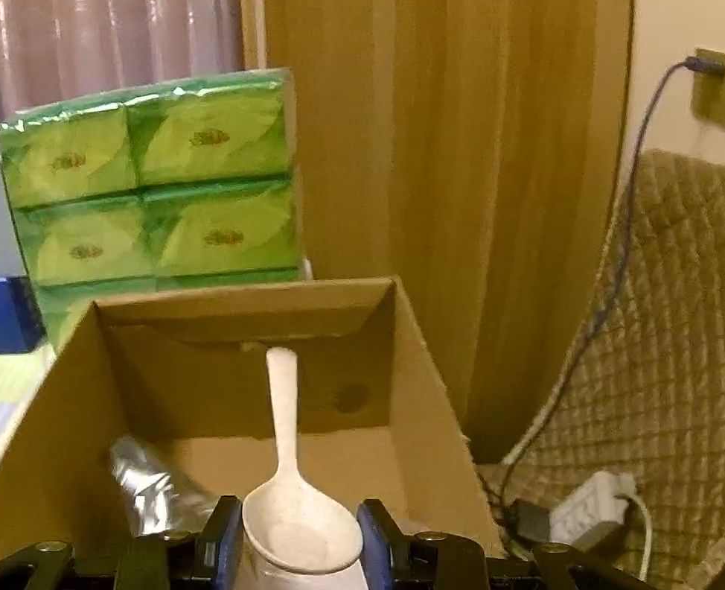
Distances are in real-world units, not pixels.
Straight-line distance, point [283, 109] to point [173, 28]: 1.06 metres.
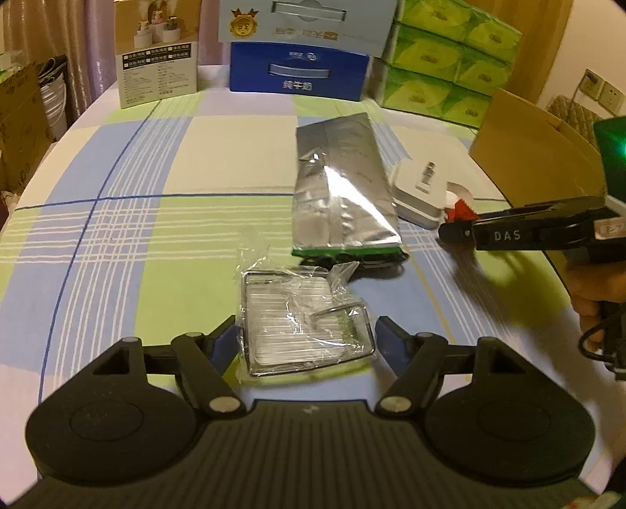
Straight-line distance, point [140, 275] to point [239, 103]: 0.31 metres.
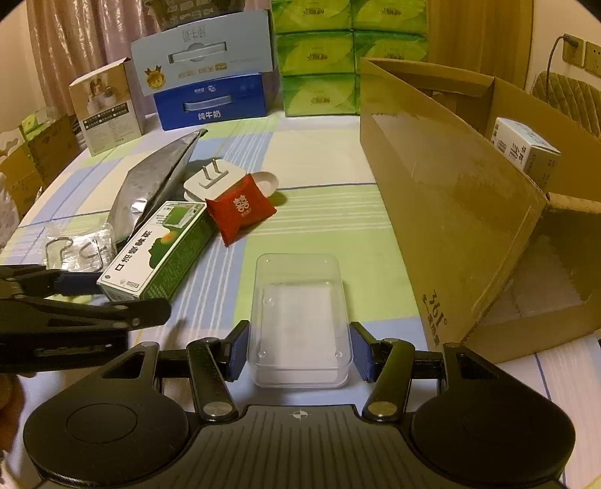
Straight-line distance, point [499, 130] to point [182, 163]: 0.31 metres.
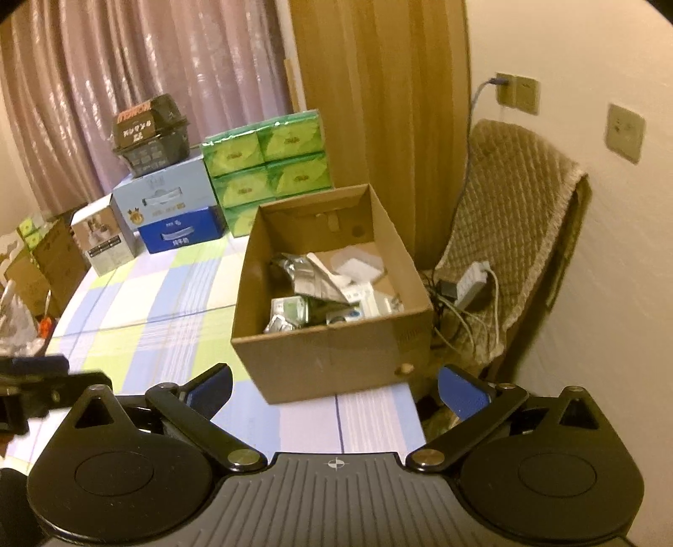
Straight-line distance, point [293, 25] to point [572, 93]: 0.67 metres.
